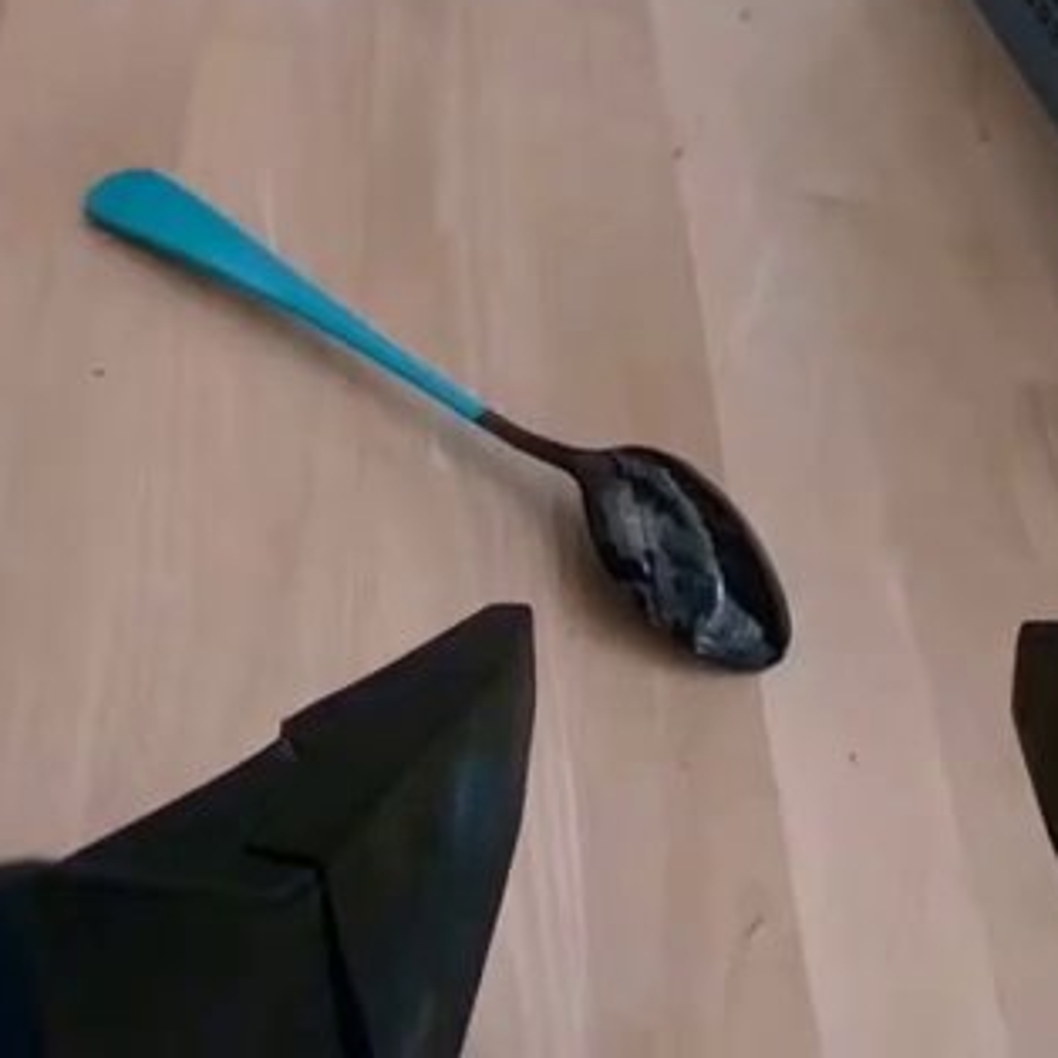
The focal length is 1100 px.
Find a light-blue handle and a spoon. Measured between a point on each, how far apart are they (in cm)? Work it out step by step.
Light-blue handle: pixel (143, 203), depth ≈ 25.8 cm
Spoon: pixel (675, 537), depth ≈ 25.4 cm
Gap across the image ≈ 14.9 cm
Depth gap = 25.8 - 25.4 = 0.4 cm
Distance = sqrt(gap across the image^2 + depth gap^2) = sqrt(14.9^2 + 0.4^2) = 14.9 cm
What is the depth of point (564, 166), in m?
0.324
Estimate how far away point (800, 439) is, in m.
0.303
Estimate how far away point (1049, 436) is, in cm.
34.0
